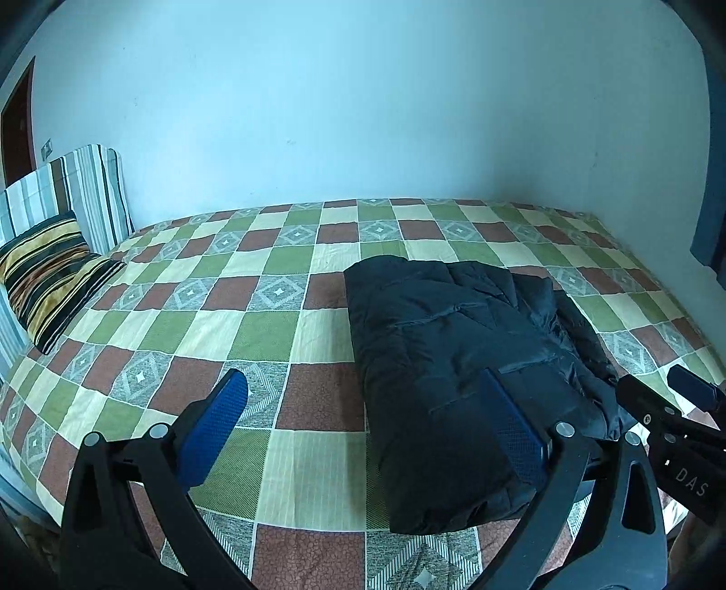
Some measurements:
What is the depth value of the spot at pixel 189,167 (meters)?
0.689 meters
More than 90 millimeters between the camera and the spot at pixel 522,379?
yes
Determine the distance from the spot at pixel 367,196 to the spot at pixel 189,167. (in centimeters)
57.0 centimeters
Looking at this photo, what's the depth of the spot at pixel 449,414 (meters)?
0.181 meters
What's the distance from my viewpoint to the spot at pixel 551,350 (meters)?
0.228 meters
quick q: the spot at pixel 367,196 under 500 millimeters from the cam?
no
